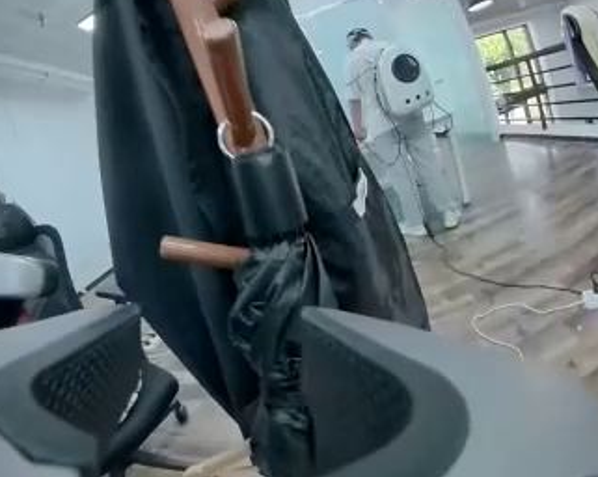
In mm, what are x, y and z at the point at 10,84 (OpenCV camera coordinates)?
(-3292, -1661, 1833)

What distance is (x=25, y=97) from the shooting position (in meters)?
2.062

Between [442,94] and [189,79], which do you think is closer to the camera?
[189,79]

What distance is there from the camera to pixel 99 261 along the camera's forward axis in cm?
311.2

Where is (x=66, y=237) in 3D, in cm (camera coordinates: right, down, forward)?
(-271.0, 11.3, 264.4)

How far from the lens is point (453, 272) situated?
1.715 m

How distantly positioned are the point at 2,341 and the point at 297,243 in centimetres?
15.2

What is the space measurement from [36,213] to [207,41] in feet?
11.652

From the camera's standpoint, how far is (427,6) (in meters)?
3.016

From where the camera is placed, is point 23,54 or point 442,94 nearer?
point 23,54

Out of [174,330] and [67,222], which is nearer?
[174,330]

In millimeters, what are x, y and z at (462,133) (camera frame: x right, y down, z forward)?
(2399, -1372, 3740)

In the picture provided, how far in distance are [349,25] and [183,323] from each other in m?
4.125

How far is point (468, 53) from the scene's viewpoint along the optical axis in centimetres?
323.4

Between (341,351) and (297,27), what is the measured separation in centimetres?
27.9

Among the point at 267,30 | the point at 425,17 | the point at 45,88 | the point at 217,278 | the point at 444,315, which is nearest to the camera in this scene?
the point at 267,30

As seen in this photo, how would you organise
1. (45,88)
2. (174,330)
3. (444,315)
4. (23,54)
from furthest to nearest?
1. (45,88)
2. (23,54)
3. (444,315)
4. (174,330)

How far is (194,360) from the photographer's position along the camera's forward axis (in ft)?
1.166

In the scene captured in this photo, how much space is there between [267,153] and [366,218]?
0.390 feet

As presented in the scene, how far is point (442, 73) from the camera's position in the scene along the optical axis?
339.8 centimetres

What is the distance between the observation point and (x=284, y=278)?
0.586 feet

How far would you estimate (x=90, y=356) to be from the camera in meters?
0.075

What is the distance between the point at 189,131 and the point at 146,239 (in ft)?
0.481
